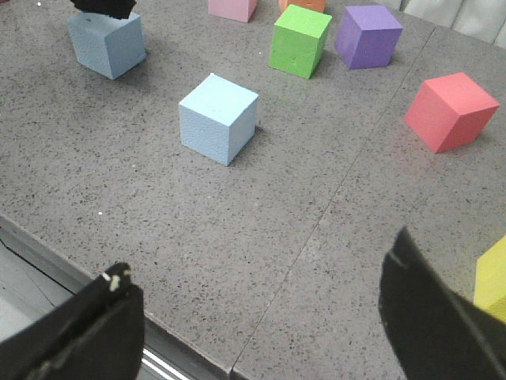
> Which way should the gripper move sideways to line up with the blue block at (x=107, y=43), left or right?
left
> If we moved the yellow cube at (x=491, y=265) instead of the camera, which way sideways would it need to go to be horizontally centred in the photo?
left
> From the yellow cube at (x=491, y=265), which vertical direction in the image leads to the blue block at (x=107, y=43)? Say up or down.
up
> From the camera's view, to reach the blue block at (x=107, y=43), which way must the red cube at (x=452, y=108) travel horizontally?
left
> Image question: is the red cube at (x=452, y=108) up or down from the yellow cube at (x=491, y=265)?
up
